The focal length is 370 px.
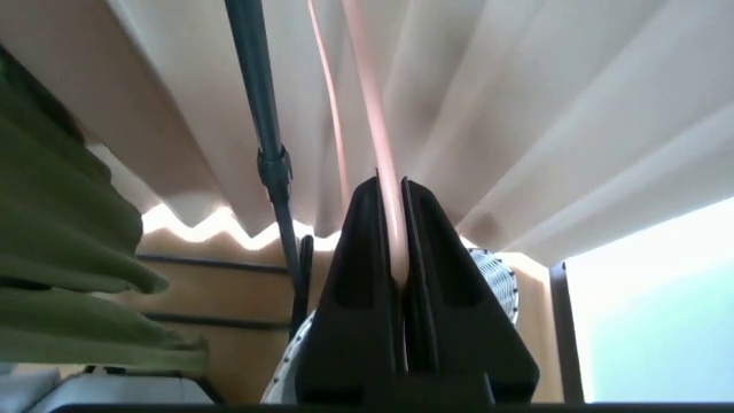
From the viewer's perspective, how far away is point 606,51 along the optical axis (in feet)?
1.44

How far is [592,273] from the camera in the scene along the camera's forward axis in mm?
1042

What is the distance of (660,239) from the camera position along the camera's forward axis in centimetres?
85.3

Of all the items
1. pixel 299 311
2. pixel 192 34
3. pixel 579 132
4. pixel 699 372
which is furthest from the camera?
pixel 299 311

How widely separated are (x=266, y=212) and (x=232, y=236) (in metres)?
0.17

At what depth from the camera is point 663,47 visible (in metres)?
0.43

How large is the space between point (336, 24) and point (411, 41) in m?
0.09

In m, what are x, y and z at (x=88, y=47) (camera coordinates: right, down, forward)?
(-0.368, -0.213, 0.489)

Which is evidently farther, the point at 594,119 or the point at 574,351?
the point at 574,351

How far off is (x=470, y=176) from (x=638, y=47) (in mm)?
349

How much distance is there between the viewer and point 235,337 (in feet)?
3.35

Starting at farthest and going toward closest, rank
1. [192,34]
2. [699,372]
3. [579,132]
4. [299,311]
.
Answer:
[299,311]
[699,372]
[579,132]
[192,34]

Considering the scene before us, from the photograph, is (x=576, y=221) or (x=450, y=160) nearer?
(x=450, y=160)

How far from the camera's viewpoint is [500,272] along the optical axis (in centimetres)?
75.0

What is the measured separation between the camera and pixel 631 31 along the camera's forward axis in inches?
16.21

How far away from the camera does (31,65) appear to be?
46.6cm

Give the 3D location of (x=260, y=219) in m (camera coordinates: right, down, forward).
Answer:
(-0.291, 0.030, 1.031)

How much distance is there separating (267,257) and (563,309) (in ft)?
2.92

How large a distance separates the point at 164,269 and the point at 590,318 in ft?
3.90

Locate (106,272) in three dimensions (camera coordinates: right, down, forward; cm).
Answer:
(-35.7, 8.7, 50.9)

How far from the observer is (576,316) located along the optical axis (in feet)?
3.53

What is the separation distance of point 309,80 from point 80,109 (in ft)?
1.17

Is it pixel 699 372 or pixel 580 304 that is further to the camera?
pixel 580 304
